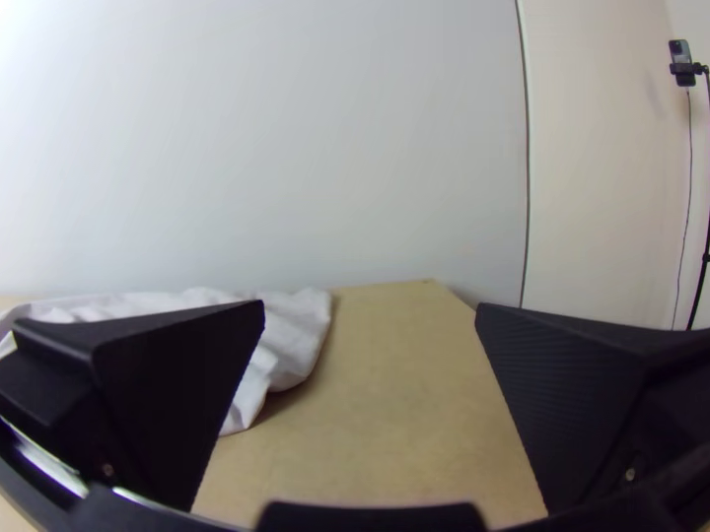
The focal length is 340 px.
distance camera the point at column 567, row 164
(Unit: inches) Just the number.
24.5
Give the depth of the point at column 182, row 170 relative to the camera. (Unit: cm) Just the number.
50.9
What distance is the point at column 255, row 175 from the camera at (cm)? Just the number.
53.9
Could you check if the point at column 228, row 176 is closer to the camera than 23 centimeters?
no
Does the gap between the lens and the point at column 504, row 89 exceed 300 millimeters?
yes
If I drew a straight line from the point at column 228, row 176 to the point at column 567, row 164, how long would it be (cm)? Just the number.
69.8
